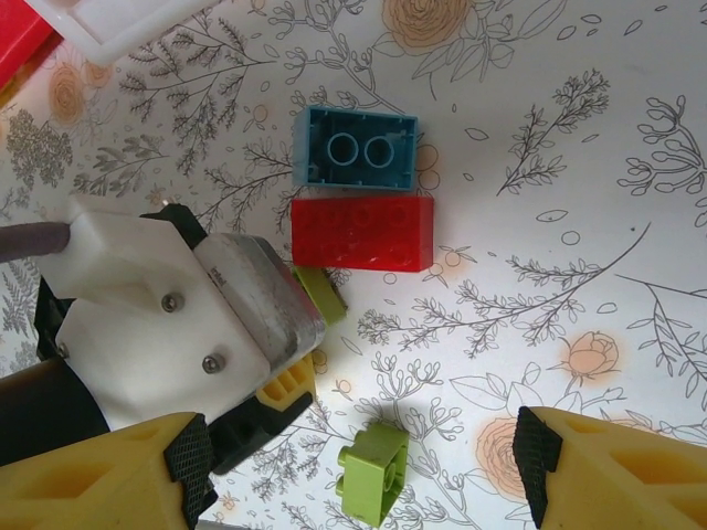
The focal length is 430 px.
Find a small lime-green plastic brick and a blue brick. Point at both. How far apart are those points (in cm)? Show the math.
Small lime-green plastic brick: pixel (373, 463), depth ≈ 18.8 cm
Blue brick: pixel (345, 148), depth ≈ 18.2 cm
Offset across the image ≈ 13.6 cm
Depth offset = 18.8 − 18.2 = 0.6 cm
Straight-line distance = √(offset across the image² + depth offset²) = √(13.6² + 0.6²) = 13.6 cm
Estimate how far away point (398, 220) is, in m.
0.177
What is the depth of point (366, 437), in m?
0.208
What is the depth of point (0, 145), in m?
0.344
